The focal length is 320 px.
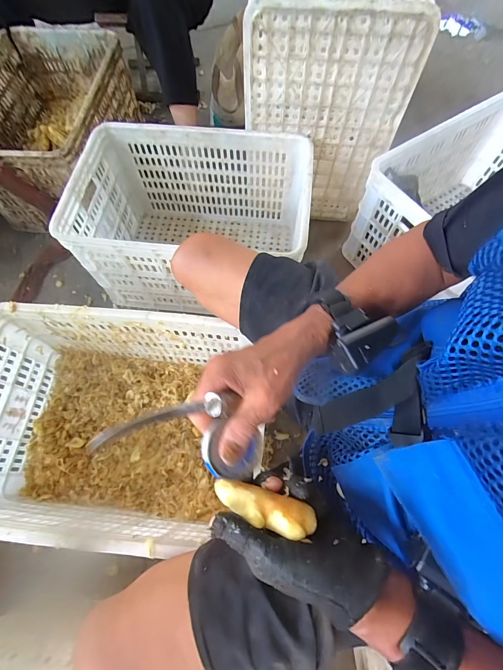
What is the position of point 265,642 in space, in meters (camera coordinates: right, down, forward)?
(0.014, 0.299, 0.312)

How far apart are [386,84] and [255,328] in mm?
581

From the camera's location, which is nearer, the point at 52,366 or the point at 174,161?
the point at 52,366

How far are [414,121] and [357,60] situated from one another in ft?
1.854

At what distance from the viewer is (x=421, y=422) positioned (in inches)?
11.04

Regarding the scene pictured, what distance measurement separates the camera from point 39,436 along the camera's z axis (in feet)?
2.269

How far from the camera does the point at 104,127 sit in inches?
29.51

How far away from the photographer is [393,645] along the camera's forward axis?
236 mm

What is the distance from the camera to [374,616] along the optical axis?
0.240 m

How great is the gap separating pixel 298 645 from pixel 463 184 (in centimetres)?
120.9

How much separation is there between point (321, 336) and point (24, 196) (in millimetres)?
892

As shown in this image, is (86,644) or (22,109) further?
(22,109)

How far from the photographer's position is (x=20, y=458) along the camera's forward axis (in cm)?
67.8

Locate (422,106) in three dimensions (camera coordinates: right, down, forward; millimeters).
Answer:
(546, -731, 1027)

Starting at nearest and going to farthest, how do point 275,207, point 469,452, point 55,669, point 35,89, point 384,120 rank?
point 469,452 → point 55,669 → point 384,120 → point 275,207 → point 35,89

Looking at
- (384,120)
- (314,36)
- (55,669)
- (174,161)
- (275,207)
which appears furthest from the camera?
(275,207)

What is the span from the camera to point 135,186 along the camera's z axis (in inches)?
35.77

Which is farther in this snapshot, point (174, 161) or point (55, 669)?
point (174, 161)

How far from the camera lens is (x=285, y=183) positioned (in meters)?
0.842

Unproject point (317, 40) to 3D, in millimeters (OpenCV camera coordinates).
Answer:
(123, -549, 599)

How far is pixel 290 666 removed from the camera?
31.6cm

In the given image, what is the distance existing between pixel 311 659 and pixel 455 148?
1092mm

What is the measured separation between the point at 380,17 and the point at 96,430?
96.5cm
